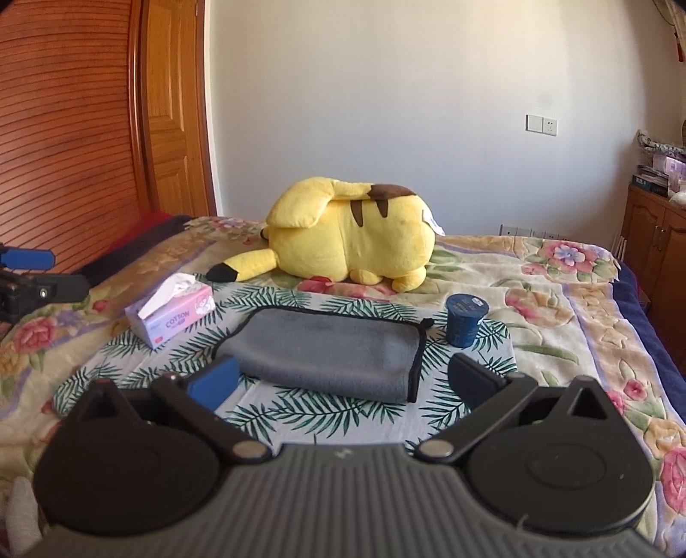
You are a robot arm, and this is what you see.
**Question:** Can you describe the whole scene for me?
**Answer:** A robot's gripper is facing a surface covered with a floral blanket and a leaf-patterned cloth. A grey cloth with dark edging, a tissue box, a blue cup and a big yellow plush toy are laid out on it. Behind them are a plain pale wall, a wooden door and a wooden cabinet.

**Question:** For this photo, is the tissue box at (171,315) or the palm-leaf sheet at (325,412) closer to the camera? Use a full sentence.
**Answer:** Between the tissue box at (171,315) and the palm-leaf sheet at (325,412), the one that comes first in depth is the palm-leaf sheet.

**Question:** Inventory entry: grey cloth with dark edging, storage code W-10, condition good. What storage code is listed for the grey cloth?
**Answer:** The storage code listed for the grey cloth is W-10.

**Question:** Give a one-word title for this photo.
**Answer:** Bedroom

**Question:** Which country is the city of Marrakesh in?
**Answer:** Marrakesh is in Morocco.

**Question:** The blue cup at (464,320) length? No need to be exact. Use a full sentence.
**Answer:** The object referred to as the blue cup at (464,320) is roughly 8 cm long.

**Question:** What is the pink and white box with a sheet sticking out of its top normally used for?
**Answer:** It holds tissues and lets you pull them out one at a time.

